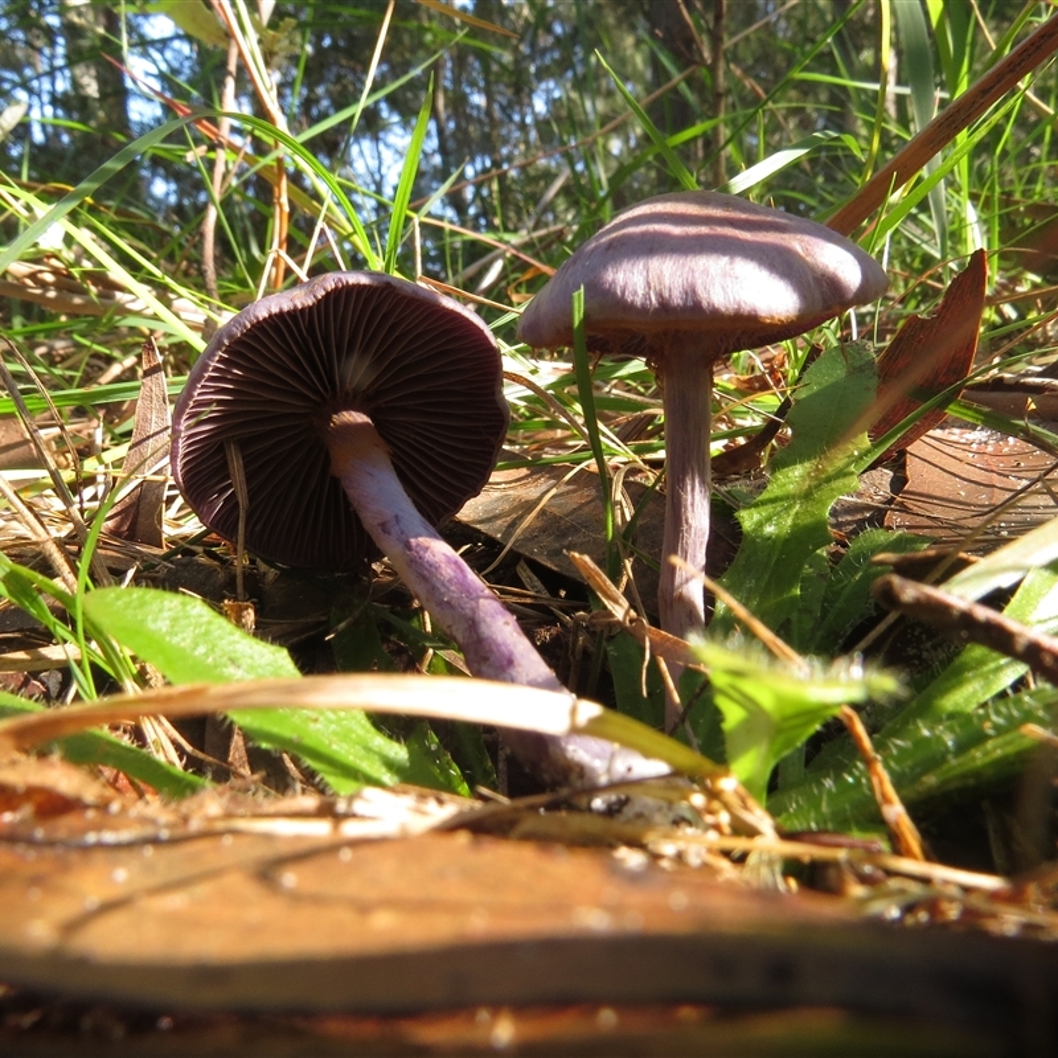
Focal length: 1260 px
Quick question, how long is the small stick at <244, 508> (inches)? Tell me briefly. Approximately 1 inch.
How far off is the twig at <884, 790> from the mushroom cap at <704, 275> (inches)? Tell me briefly. Just about 2 inches.
Work out how far the small stick at <244, 508> is from the camera's viewpoint. Measure in inches. Tell me briefly. Approximately 7 inches.
Determine whether the mushroom stem at <466, 607> is wider than 0.7 inches. (Y/N) N
Depth to the mushroom stem at <466, 607>, please. Measure in inches. Tell me briefly. I'd say 6 inches.
